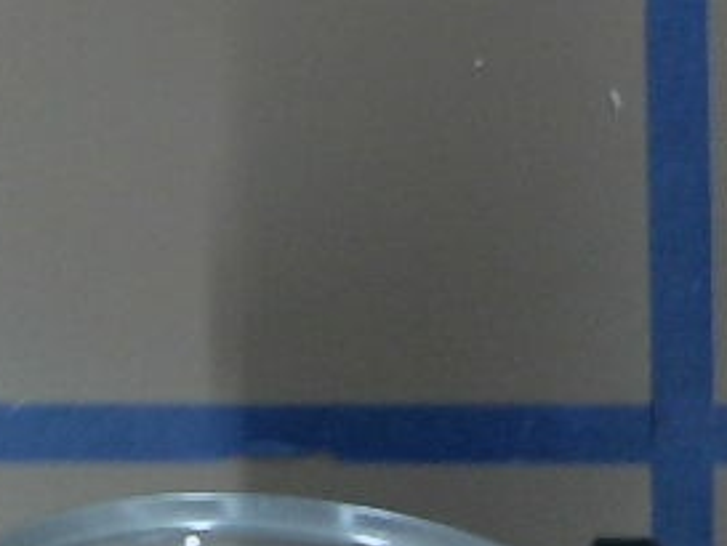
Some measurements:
<question>depth of point (113,257)
[cm] Answer in JSON.</question>
<answer>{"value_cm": 21.5}</answer>
<question>Tell me the distance from the viewpoint to point (19,27). [cm] Answer in JSON.</question>
<answer>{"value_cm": 20.9}</answer>
<question>Depth reading at point (563,241)? [cm] Answer in JSON.</question>
<answer>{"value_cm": 22.3}</answer>
<question>What distance is point (25,115) from the camera at? [cm] Answer in JSON.</question>
<answer>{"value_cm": 21.1}</answer>
<question>Taking depth into account, what's the distance between point (46,382) and point (443,145)? [cm] Answer in JSON.</question>
<answer>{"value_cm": 8.1}</answer>
<question>Is point (443,145) more distant from the camera than 9.9 cm? Answer in JSON.</question>
<answer>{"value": true}</answer>
